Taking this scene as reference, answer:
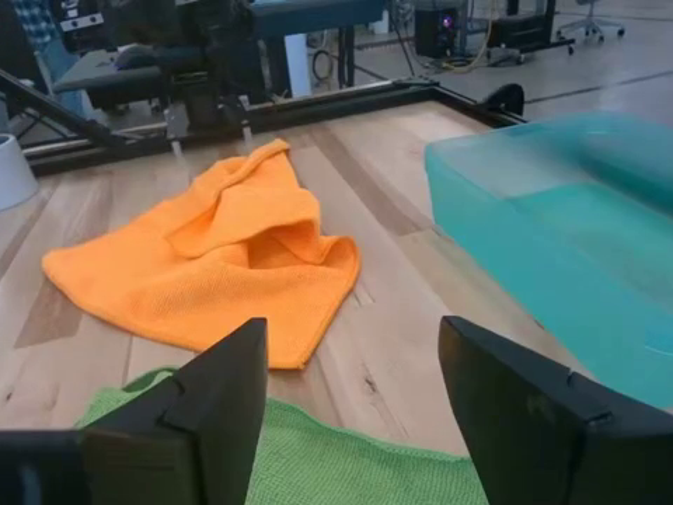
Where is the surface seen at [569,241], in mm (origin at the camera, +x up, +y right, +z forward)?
(8, 187, 376)

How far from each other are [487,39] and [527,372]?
17.614ft

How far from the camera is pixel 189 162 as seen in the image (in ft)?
2.047

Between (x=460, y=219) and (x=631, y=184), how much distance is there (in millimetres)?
176

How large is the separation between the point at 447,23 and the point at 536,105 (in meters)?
1.900

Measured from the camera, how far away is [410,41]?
505.5 centimetres

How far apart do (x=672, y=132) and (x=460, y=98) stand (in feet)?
1.146

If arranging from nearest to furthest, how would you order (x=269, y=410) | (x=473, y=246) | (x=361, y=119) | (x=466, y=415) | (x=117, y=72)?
(x=466, y=415)
(x=269, y=410)
(x=473, y=246)
(x=361, y=119)
(x=117, y=72)

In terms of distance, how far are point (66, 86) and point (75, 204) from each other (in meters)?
0.510

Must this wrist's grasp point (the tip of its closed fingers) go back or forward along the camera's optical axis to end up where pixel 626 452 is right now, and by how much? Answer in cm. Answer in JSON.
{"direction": "back", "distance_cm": 5.5}

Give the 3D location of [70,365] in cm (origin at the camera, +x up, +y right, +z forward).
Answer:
(-7.8, -18.4, 30.2)

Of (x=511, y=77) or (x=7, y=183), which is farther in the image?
(x=511, y=77)

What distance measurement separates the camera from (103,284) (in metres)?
0.373

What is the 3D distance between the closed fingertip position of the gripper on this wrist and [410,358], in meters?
0.185

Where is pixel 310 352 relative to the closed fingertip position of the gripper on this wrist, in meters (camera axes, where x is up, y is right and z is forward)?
(-0.045, -0.021, 0.182)

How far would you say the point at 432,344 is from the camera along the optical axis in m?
0.293

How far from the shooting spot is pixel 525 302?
31.1 cm

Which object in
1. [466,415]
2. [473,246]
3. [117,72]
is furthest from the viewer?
[117,72]

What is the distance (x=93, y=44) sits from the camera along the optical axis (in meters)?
0.502

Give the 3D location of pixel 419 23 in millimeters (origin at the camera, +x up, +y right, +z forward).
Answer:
(2409, 868, 4839)

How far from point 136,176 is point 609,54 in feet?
16.638

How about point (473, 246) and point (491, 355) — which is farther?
point (473, 246)

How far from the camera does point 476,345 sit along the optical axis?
0.294ft

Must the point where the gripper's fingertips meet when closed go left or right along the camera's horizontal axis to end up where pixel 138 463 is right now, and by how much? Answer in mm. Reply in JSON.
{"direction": "left", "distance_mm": 23}

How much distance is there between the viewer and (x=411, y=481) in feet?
0.694

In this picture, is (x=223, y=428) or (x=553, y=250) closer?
(x=223, y=428)

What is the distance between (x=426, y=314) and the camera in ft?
1.037
